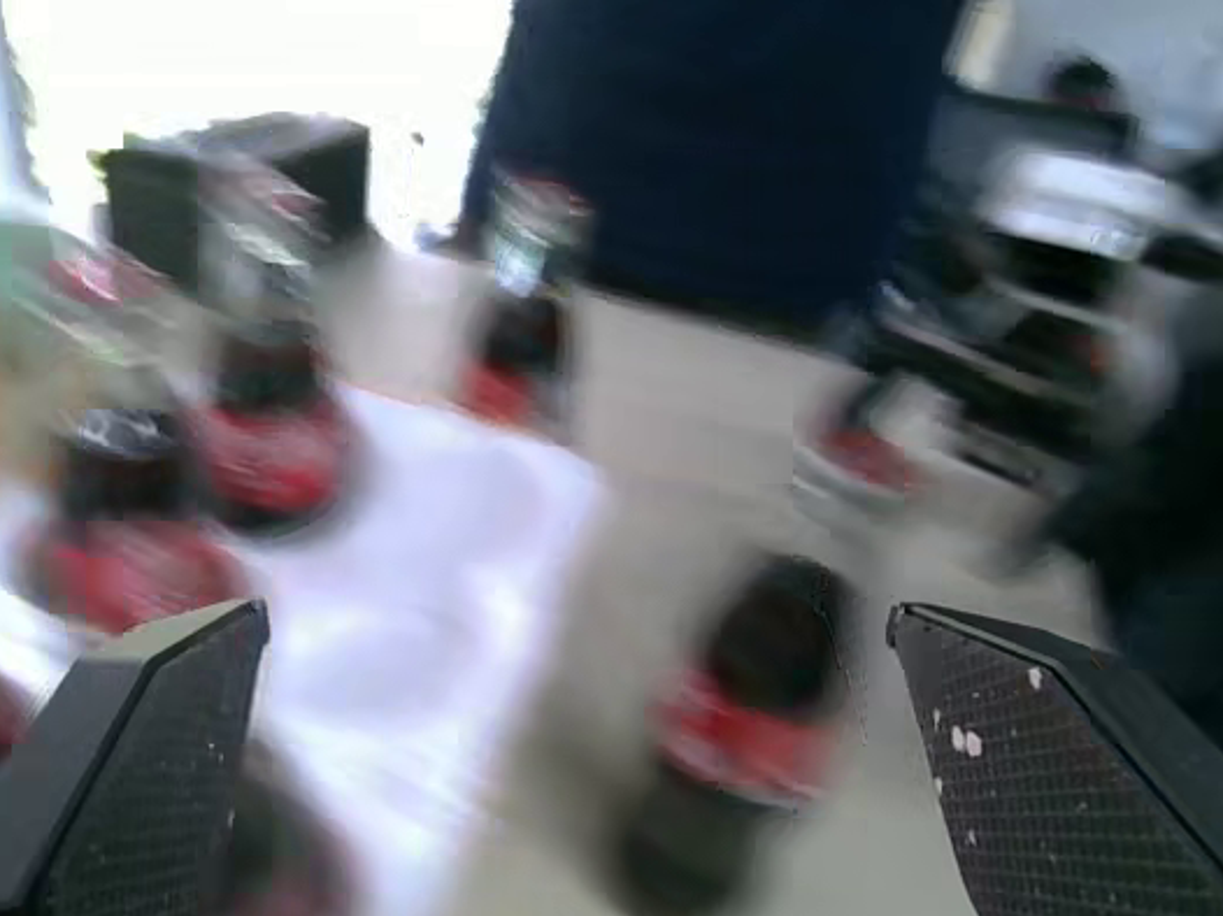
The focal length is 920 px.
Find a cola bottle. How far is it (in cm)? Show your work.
Location: (745, 719)
Edge pixels: (657, 718), (824, 769)
Apparent span = sqrt((824 - 657)^2 + (769 - 718)^2) = 175 px
Actual span ≈ 4.9 cm
Depth = focal length * actual span / apparent span = 920 * 4.9 / 175 = 25.8 cm
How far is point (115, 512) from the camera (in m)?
0.223
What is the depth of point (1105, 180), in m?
0.277
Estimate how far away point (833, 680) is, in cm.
25.1
